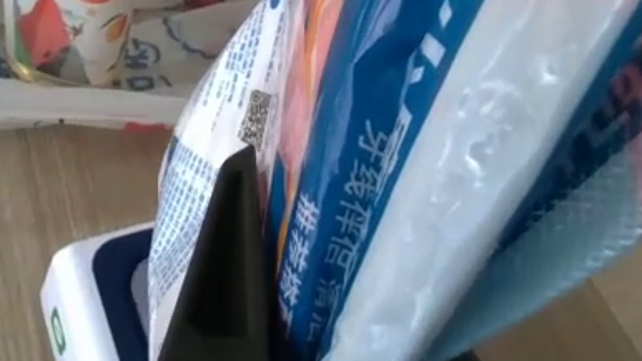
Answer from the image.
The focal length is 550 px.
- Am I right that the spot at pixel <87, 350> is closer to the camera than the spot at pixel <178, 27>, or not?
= yes
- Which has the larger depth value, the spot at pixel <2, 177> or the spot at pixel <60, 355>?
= spot at pixel <2, 177>
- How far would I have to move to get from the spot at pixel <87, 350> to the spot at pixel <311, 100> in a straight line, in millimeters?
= 151
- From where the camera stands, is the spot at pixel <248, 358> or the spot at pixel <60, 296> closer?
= spot at pixel <248, 358>
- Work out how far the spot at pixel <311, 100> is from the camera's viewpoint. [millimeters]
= 85
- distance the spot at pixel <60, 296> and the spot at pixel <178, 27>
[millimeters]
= 212
